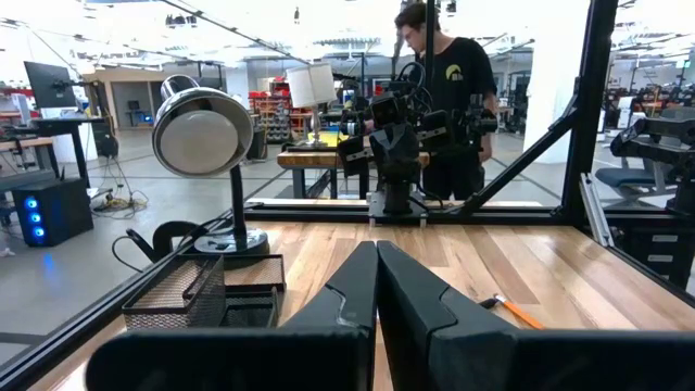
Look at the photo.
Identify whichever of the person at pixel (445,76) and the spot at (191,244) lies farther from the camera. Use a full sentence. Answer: Of the two, the person at pixel (445,76) and the spot at (191,244), the farther is the person at pixel (445,76).
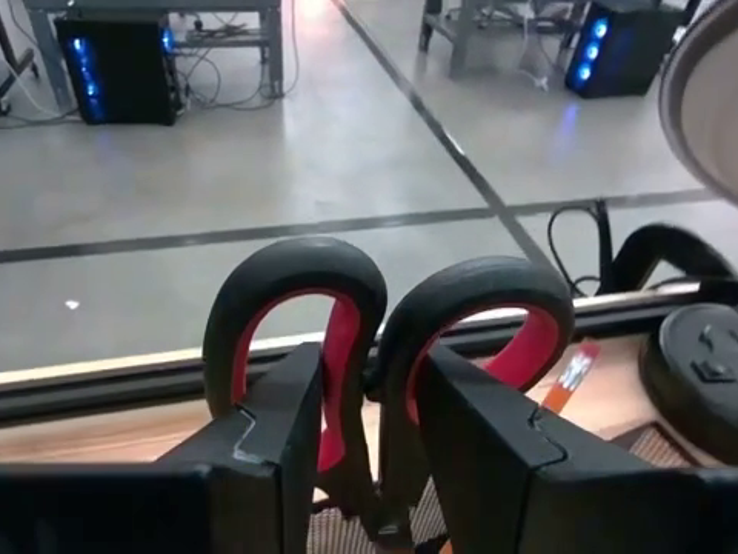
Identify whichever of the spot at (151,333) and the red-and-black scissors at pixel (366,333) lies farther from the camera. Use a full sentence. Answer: Of the two, the spot at (151,333) and the red-and-black scissors at pixel (366,333), the farther is the spot at (151,333).
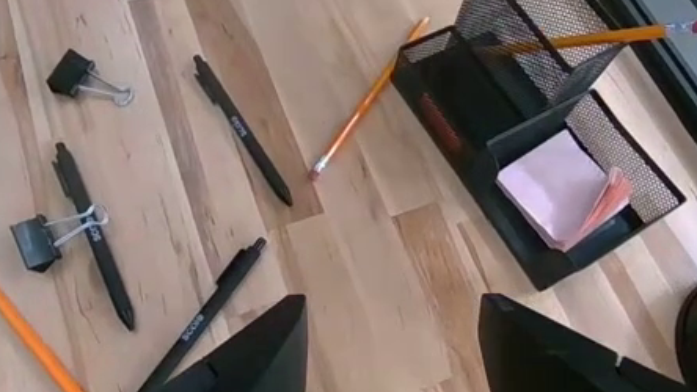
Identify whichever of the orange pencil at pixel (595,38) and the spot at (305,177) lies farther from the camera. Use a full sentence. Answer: Of the two, the orange pencil at pixel (595,38) and the spot at (305,177), the farther is the spot at (305,177).
